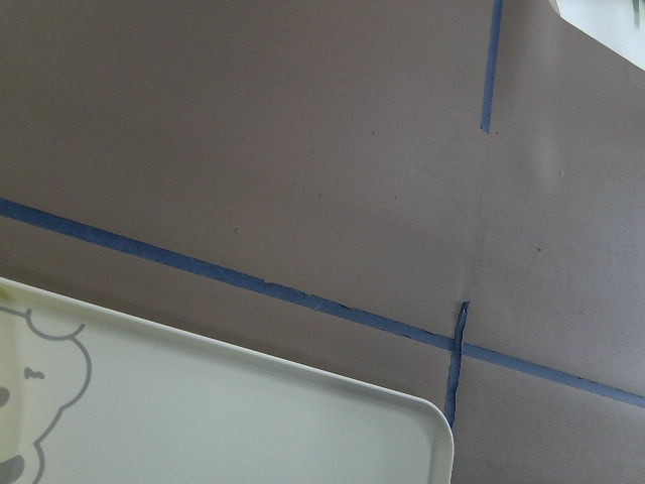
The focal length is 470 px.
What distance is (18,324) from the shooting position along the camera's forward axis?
263 mm

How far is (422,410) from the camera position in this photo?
0.345 m

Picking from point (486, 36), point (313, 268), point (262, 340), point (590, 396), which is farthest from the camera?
point (486, 36)

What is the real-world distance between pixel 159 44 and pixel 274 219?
149 millimetres

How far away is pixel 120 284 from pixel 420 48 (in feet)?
1.087

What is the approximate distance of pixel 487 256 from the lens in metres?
0.411

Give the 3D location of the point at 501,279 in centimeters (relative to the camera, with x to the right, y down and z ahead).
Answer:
(15.7, 3.1, 41.1)

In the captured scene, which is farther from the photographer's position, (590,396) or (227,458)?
(590,396)

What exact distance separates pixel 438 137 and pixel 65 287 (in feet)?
1.040

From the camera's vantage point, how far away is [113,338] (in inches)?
11.02

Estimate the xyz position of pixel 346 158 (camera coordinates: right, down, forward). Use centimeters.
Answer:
(1.9, -6.9, 37.6)

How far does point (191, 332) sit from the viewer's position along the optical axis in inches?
11.81

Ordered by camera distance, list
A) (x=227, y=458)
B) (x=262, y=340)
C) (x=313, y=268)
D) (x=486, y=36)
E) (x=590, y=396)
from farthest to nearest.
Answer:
1. (x=486, y=36)
2. (x=590, y=396)
3. (x=313, y=268)
4. (x=262, y=340)
5. (x=227, y=458)

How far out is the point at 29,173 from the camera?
283 millimetres

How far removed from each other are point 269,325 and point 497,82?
1.094 ft

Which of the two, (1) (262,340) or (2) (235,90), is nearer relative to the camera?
(1) (262,340)

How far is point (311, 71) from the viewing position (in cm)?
38.1

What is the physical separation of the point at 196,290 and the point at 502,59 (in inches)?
15.02

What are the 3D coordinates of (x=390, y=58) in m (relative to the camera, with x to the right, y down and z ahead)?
(0.060, -0.165, 0.417)

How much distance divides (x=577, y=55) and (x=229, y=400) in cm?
51.9

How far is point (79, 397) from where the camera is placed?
0.875ft

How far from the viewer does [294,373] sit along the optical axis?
12.45 inches

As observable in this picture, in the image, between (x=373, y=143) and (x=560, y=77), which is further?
(x=560, y=77)
